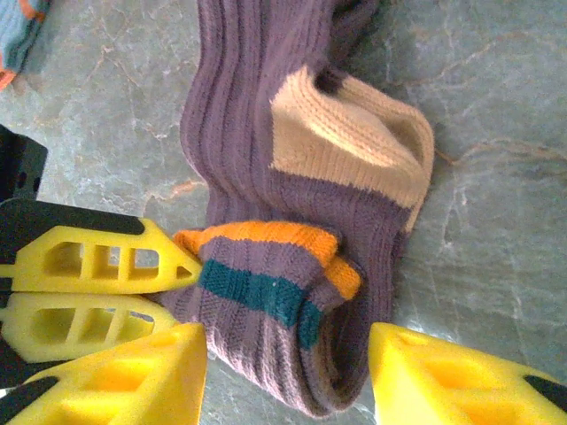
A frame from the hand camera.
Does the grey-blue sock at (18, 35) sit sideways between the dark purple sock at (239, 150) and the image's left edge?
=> yes
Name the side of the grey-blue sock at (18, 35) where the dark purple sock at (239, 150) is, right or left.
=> right
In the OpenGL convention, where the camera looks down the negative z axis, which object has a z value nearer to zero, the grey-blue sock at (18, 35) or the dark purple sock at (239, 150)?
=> the dark purple sock
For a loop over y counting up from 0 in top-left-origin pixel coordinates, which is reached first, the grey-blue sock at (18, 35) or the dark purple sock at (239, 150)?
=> the grey-blue sock
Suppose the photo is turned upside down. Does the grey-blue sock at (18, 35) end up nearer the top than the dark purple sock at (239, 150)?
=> no
